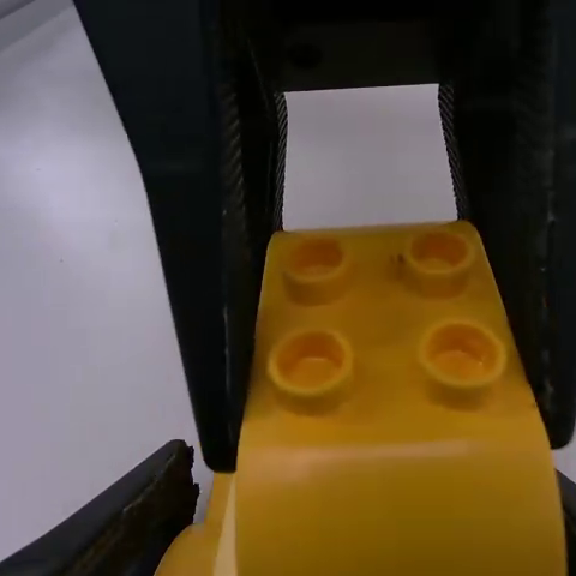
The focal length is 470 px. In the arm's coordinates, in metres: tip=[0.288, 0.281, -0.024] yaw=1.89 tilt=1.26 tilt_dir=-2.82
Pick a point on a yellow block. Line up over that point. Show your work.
Yellow block: at (388, 384)
Spot straight below the gripper: (343, 466)
Gap right in the image ~ 0.006 m
Gap up in the image ~ -0.013 m (measured parallel to the ground, though from here the point appears above the landing spot)
Image right, in the arm's axes = (cos(yaw), sin(yaw)) = (cos(1.89), sin(1.89)) = (-0.314, 0.949)
Image up, in the arm's axes = (-sin(yaw), cos(yaw)) = (-0.949, -0.314)
Move = gap right * image right + gap up * image up = 0.006 * (-0.314, 0.949) + (-0.013) * (-0.949, -0.314) = (0.010, 0.010) m
Target = tip + move = (0.288, 0.281) + (0.010, 0.010) = (0.298, 0.291) m
Length of the move = sqrt(0.010**2 + 0.010**2) = 0.014 m
Lined up before the move (within 0.02 m)? 0.014 < 0.02, so yes
